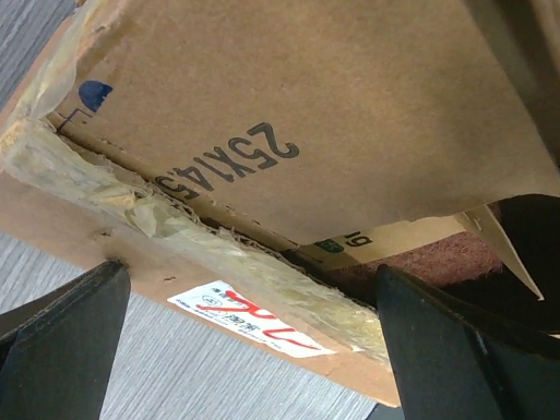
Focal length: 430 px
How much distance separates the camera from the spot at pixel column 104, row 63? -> Somewhere near 7.7 cm.
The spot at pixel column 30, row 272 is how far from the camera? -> Looks like 20.5 cm.
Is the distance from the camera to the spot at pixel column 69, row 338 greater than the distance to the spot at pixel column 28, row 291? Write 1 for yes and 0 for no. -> 0
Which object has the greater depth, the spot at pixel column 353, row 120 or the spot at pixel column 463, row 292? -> The more distant is the spot at pixel column 463, row 292.
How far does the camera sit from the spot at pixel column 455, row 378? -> Roughly 9.1 cm from the viewpoint.
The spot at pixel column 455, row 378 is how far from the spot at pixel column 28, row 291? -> About 20.0 cm, straight-line.
